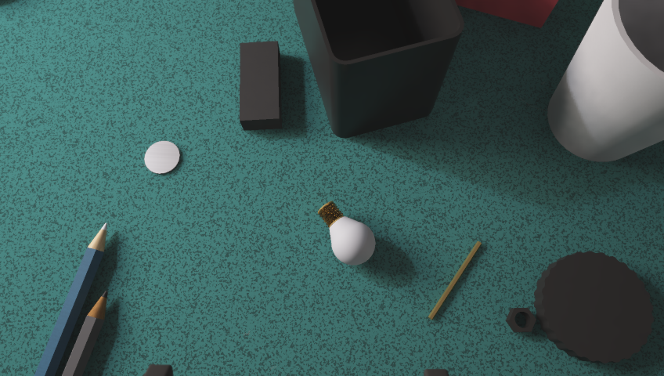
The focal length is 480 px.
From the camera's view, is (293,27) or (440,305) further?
(293,27)

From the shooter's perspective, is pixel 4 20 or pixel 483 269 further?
pixel 4 20

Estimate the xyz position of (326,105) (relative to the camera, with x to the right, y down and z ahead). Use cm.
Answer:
(-0.3, -5.1, 29.9)

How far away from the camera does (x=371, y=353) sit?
10.52 inches

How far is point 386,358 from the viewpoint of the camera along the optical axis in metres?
0.266

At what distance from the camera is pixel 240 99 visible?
0.303m

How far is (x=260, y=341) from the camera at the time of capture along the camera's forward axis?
0.887 ft

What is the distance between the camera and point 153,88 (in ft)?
1.059

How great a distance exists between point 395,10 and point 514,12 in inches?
3.15

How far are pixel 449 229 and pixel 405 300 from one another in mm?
50

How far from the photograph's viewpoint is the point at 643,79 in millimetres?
211

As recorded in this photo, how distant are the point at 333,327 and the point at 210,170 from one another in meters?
0.123

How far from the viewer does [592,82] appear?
0.800ft

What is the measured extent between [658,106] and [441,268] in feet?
0.442

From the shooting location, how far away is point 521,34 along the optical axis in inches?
13.02

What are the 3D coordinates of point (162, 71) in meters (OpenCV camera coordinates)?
(-0.115, -0.079, 0.327)

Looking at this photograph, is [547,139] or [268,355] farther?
[547,139]
